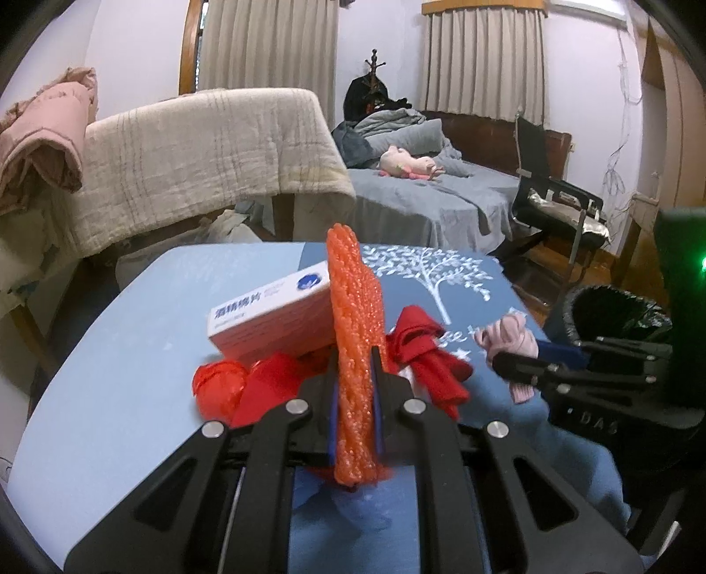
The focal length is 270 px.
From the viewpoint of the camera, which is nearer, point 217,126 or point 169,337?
point 169,337

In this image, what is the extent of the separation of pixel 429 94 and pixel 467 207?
2.52 metres

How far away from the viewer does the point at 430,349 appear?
0.584ft

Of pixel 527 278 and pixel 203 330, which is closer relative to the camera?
pixel 203 330

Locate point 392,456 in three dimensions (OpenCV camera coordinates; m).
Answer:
(0.010, 0.044, 0.062)

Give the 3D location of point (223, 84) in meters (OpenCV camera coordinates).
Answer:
(-1.158, -1.810, 1.666)

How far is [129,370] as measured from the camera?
0.616ft

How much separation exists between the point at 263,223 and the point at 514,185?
1798 mm

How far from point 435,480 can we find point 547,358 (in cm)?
15.7

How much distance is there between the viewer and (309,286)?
7.22 inches

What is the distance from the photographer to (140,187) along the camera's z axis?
1.286 ft

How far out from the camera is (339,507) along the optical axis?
12.3 centimetres

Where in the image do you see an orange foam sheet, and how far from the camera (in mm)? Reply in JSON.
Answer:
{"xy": [355, 336], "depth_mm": 104}

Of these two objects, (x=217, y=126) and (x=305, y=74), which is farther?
(x=305, y=74)

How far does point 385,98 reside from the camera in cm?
253.1

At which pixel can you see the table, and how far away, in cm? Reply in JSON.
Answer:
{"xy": [133, 353], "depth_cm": 20.6}

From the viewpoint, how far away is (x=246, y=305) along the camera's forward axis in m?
0.19

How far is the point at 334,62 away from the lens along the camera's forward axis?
2.16 metres

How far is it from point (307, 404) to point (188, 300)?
28.6 cm
